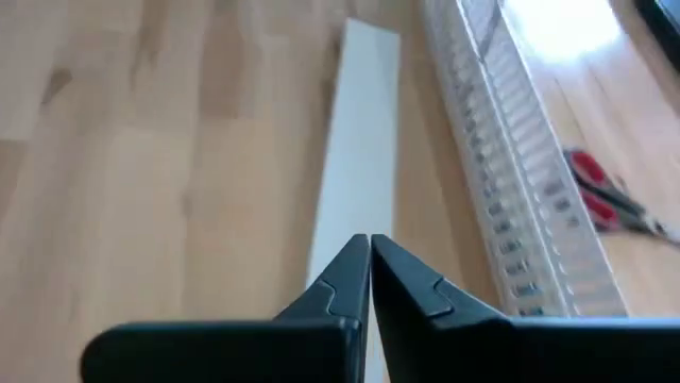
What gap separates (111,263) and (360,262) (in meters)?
0.159

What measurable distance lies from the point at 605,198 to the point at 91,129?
0.382 m

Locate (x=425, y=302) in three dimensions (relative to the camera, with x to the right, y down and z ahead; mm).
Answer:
(16, 20, 64)

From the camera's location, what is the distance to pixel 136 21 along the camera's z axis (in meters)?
0.247

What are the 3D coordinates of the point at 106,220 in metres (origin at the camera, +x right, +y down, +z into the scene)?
(-0.127, 0.015, 0.187)

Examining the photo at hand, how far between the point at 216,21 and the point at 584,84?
36.9 centimetres

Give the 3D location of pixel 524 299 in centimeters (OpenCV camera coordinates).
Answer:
(11.9, 6.9, 22.1)

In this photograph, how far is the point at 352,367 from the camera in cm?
3.7

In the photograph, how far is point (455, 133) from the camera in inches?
11.10

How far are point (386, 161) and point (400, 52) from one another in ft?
0.383

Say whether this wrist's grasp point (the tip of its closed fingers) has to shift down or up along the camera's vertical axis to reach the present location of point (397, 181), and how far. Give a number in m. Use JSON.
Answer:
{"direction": "up", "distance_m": 0.027}

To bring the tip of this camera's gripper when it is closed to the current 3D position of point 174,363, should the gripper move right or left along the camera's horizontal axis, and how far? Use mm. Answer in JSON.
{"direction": "left", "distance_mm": 28}

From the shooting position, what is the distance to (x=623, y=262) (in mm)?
271

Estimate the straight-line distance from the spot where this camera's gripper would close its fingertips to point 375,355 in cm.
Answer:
11.2

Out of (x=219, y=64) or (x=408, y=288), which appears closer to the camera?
(x=408, y=288)

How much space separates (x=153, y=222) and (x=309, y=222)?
8.9 centimetres

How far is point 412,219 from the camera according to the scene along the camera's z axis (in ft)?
0.779

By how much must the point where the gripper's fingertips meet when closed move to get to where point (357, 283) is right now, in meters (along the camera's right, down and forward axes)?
(-0.007, 0.000, -0.037)

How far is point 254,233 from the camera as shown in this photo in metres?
0.205

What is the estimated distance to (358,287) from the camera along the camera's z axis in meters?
0.070

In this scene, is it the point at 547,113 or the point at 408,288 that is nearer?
the point at 408,288

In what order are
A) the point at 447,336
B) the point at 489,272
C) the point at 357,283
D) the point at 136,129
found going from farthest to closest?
the point at 489,272
the point at 136,129
the point at 357,283
the point at 447,336

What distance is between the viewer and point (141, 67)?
232mm

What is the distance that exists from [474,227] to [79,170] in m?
0.253

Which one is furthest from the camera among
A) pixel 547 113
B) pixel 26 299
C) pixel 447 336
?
pixel 547 113

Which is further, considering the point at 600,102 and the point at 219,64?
the point at 600,102

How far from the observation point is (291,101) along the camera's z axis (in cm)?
25.3
